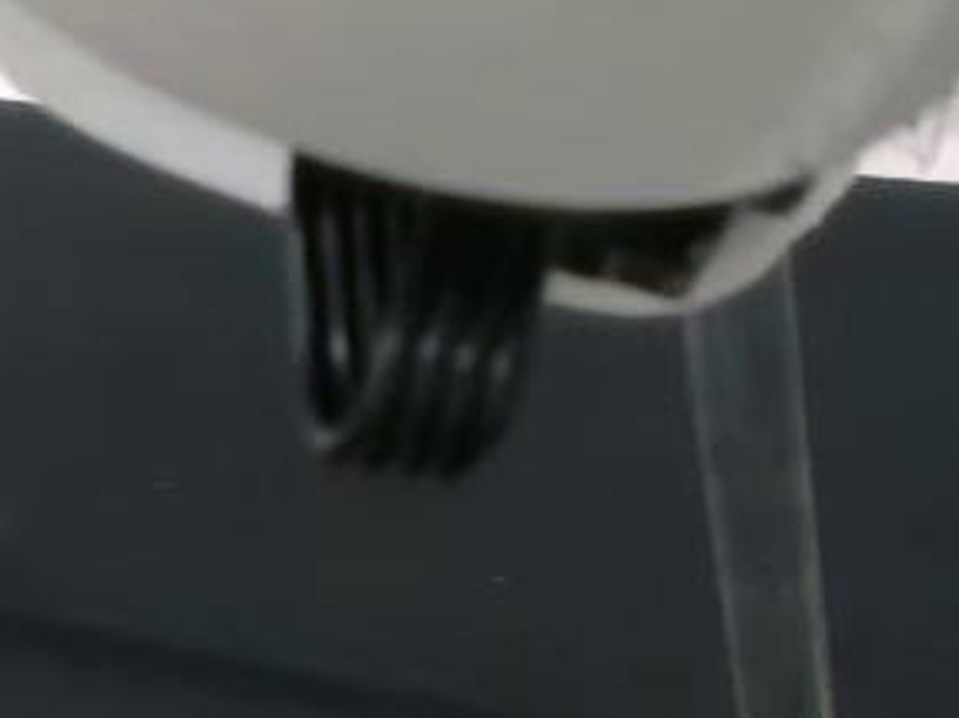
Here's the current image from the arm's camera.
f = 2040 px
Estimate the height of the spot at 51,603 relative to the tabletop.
Roughly 0.0 cm.
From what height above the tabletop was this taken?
Roughly 38.7 cm.
